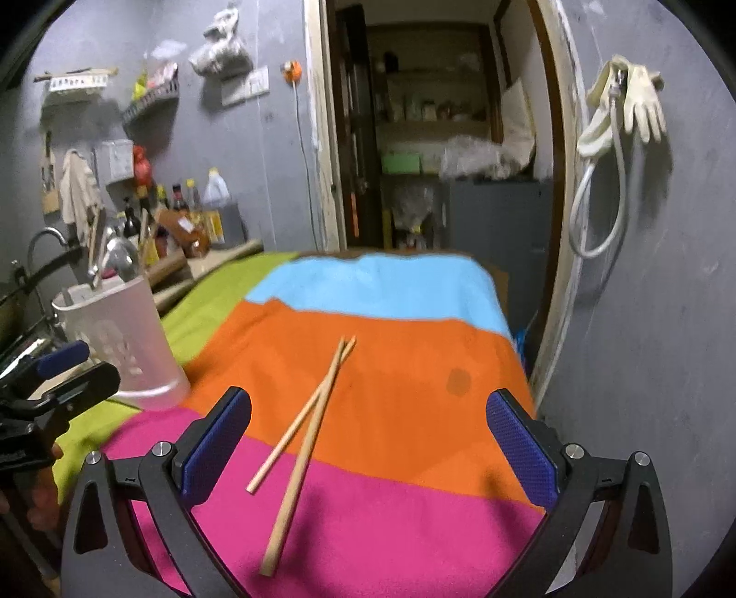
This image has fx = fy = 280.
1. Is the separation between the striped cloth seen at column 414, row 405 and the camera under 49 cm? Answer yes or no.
yes
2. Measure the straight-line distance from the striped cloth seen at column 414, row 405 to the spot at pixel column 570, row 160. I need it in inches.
31.3 in
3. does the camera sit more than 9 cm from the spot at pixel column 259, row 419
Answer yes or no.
yes
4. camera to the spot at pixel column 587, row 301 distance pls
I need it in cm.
67.9 cm
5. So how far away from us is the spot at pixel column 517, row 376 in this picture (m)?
0.231 m
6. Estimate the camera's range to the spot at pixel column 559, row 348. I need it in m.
0.782 m
